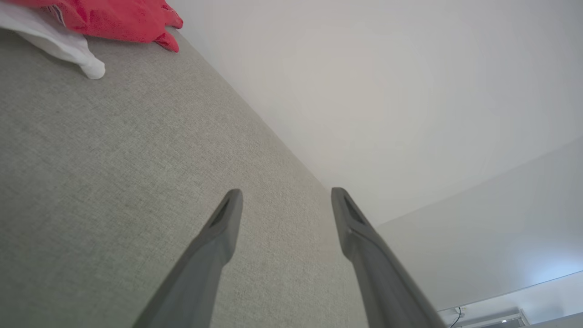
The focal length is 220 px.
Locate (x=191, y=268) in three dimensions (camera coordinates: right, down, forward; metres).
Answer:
(-0.029, 0.032, 0.064)

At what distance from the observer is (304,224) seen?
30.3 cm

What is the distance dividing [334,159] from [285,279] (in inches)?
17.82

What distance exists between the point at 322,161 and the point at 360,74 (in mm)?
253

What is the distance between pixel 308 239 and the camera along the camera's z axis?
29.1 cm

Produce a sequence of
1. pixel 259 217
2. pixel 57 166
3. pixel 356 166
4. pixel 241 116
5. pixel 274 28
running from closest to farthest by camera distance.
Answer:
pixel 57 166
pixel 259 217
pixel 241 116
pixel 274 28
pixel 356 166

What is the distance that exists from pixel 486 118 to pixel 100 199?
761mm

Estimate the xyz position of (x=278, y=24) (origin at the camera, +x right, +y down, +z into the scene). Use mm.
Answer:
(-25, -281, 467)

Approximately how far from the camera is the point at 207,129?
26.3 centimetres

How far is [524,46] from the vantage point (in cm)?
44.8

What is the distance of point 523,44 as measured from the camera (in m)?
0.447

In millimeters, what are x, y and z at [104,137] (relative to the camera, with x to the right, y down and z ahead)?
(-148, -16, 172)

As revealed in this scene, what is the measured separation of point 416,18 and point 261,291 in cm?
55.4

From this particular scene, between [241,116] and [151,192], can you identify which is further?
[241,116]

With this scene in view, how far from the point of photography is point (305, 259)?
27.1 centimetres

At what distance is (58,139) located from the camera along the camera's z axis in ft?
0.491

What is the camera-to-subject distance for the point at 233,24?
47.1 centimetres

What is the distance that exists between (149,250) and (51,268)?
0.053m

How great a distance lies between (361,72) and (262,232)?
442 mm

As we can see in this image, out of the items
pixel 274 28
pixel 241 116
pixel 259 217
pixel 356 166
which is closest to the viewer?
pixel 259 217

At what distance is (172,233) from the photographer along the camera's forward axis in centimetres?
17.6

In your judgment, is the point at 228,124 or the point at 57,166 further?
the point at 228,124
